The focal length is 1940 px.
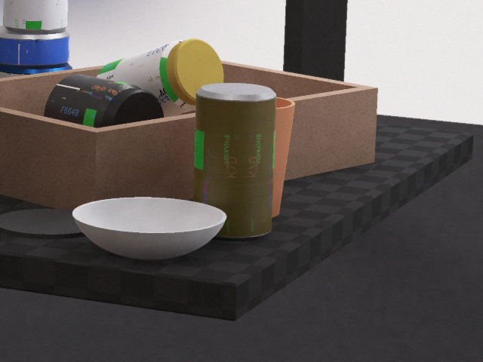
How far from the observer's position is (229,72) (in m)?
2.023

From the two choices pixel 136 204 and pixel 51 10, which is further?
pixel 51 10

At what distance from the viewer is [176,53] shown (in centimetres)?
184.5

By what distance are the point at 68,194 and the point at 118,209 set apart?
0.093 m

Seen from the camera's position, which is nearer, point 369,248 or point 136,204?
point 136,204

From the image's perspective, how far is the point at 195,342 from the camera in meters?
3.812

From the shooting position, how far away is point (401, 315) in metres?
4.045

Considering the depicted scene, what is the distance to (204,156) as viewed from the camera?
1580 mm

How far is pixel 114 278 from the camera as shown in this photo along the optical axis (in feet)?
4.913

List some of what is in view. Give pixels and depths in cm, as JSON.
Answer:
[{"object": "bowl", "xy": [149, 221], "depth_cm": 159.1}, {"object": "coaster", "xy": [40, 224], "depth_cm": 160.7}]

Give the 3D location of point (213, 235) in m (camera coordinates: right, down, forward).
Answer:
(-0.022, 0.043, 1.522)

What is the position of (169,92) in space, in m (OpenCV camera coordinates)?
(-0.069, -0.085, 1.852)

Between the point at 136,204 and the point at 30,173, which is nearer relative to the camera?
the point at 136,204

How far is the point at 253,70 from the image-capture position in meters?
1.999

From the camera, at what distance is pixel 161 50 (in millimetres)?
1863

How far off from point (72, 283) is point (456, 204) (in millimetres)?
3644

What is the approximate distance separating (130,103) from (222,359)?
1.937 meters

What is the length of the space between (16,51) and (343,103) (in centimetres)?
34.7
